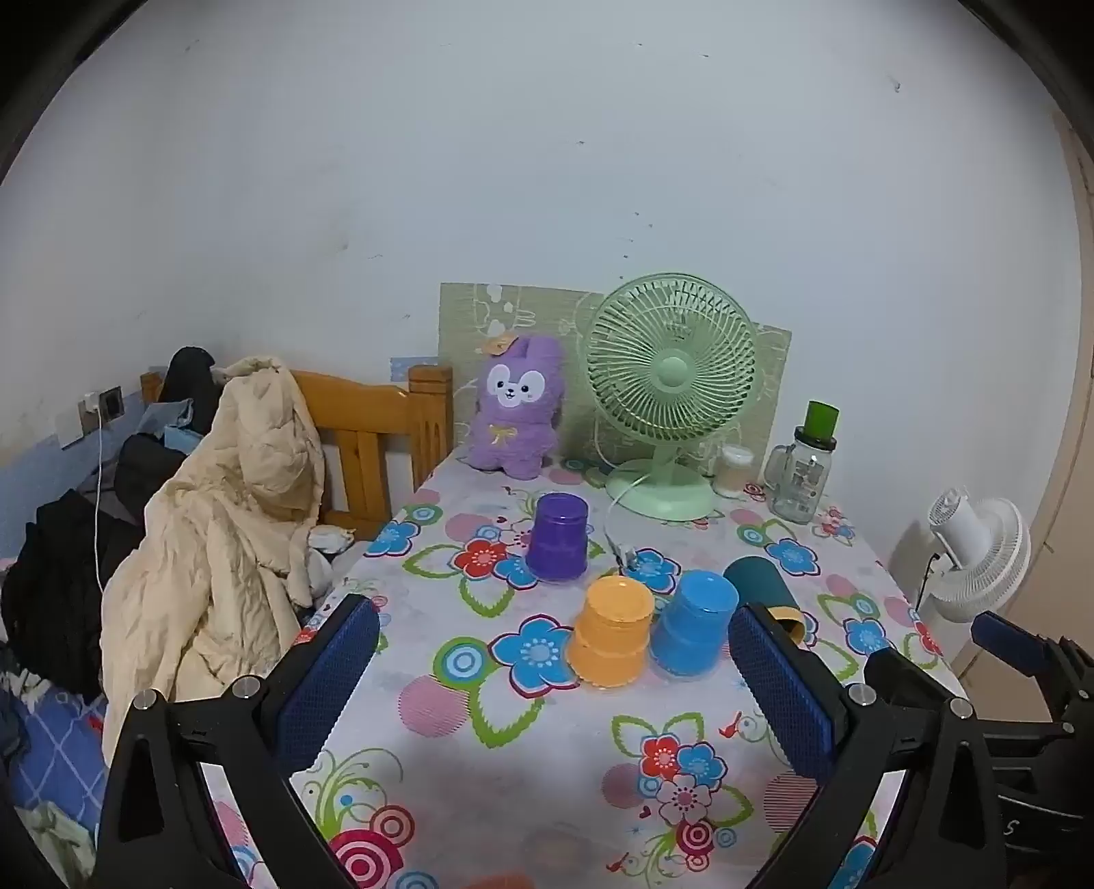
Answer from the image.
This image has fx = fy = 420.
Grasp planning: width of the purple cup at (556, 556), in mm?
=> 57 mm
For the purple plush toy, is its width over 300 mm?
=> No
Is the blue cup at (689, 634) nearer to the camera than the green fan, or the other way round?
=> The blue cup
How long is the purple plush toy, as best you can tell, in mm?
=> 222 mm
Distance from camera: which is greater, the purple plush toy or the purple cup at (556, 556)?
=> The purple plush toy
